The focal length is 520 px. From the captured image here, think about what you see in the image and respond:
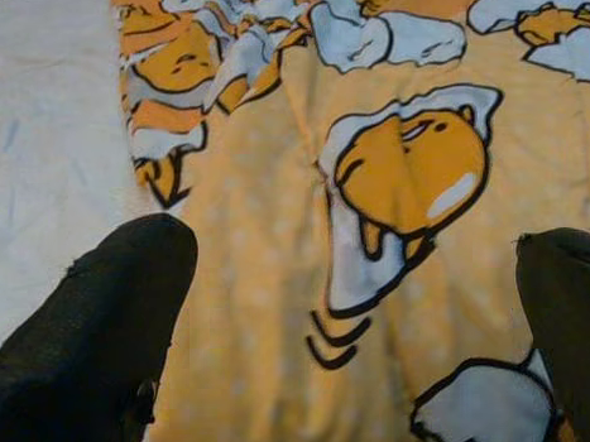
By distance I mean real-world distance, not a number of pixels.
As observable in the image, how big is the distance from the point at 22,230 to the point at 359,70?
0.347 m

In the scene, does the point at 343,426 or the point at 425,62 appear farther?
the point at 425,62

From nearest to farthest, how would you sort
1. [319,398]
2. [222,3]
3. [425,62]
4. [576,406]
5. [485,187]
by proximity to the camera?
[576,406] → [319,398] → [485,187] → [425,62] → [222,3]

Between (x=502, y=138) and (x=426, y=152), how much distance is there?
62 mm

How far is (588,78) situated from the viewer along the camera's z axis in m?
0.445

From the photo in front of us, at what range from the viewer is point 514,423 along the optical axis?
0.347m

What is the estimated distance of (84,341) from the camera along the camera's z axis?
6.4cm

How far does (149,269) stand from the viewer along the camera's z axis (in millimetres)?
83

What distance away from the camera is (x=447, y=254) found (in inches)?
13.62

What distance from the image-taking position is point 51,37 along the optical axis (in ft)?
2.739

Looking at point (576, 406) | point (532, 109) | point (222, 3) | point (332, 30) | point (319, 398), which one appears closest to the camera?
point (576, 406)

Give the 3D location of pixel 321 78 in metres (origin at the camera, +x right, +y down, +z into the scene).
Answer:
(0.026, -0.140, 0.509)

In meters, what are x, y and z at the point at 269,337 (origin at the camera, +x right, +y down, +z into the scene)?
(-0.015, 0.071, 0.319)

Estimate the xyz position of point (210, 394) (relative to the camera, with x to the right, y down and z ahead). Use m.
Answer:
(-0.049, 0.101, 0.305)

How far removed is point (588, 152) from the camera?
38.3 cm

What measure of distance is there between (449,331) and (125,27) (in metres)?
0.669

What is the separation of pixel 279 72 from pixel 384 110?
112mm

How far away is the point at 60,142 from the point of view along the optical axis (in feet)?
1.819

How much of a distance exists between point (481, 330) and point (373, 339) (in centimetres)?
7.4

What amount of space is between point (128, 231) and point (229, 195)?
0.279 metres

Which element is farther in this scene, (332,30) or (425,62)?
(332,30)

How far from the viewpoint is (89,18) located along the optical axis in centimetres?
86.9

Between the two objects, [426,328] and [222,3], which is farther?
[222,3]
